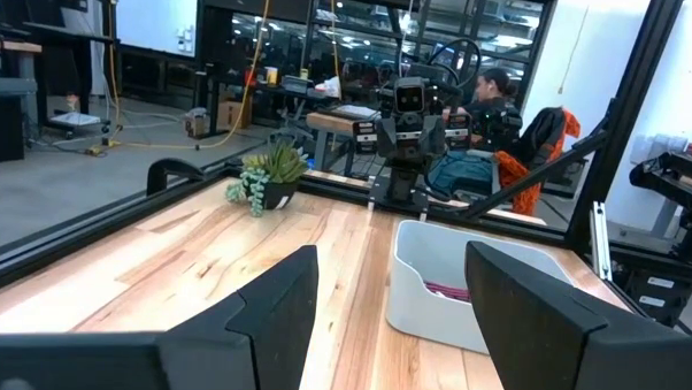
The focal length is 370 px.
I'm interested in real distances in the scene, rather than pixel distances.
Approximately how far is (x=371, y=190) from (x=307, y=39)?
3610mm

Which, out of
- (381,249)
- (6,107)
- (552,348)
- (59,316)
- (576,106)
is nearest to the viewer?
(552,348)

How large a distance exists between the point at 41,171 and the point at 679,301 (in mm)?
3475

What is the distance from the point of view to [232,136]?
4.405 metres

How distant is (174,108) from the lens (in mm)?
4784

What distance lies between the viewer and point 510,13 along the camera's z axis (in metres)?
3.869

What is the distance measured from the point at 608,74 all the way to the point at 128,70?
5.243 meters

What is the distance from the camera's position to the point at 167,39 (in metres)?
3.920

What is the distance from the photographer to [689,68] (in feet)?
9.437

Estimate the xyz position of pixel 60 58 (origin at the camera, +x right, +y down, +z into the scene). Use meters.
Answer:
(-2.525, -1.211, 3.336)

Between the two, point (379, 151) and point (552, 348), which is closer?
point (552, 348)

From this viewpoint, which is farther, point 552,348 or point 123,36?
point 123,36

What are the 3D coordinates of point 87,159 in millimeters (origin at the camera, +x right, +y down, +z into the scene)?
(-2097, -290, 3065)

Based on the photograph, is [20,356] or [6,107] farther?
[6,107]

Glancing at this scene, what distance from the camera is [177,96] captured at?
4676 millimetres

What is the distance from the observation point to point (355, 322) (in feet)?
1.328

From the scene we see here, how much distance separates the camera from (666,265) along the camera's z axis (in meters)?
0.690

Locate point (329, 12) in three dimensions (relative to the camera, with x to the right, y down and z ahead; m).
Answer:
(-0.171, -1.922, 3.906)

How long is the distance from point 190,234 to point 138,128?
4165 millimetres

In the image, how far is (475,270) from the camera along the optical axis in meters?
0.097

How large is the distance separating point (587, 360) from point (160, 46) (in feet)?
15.159

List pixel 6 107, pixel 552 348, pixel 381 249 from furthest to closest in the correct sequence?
pixel 6 107
pixel 381 249
pixel 552 348

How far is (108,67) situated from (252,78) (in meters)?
1.407
